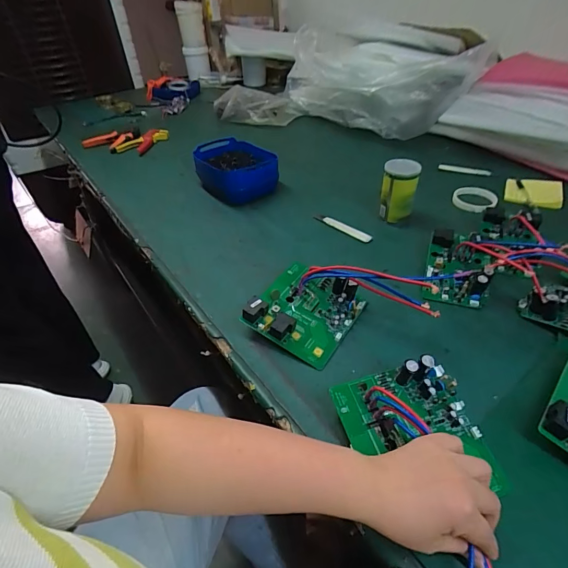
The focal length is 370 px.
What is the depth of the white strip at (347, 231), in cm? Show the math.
Edges: (316, 216), (370, 242)
Actual size ≈ 12.1 cm
Apparent size = sqrt((370 - 316)^2 + (242 - 216)^2) = 60 px
Depth = focal length * actual size / apparent size = 370 * 12.1 / 60 = 74.6 cm
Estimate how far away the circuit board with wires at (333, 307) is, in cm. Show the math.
Edges: (241, 319), (438, 312)
Actual size ≈ 28.2 cm
Apparent size = sqrt((438 - 241)^2 + (319 - 312)^2) = 197 px
Depth = focal length * actual size / apparent size = 370 * 28.2 / 197 = 53.0 cm
